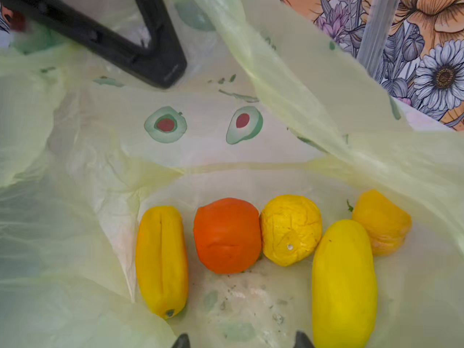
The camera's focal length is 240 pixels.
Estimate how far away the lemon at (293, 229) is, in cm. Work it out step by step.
True span ≈ 5.9 cm
Edge pixels: (262, 232), (322, 228)
Apparent span = sqrt((322 - 262)^2 + (232 - 228)^2) = 60 px
Depth = focal length * true span / apparent span = 240 * 5.9 / 60 = 23.6 cm
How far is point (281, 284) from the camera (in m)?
0.258
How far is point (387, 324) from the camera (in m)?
0.230
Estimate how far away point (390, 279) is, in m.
0.259
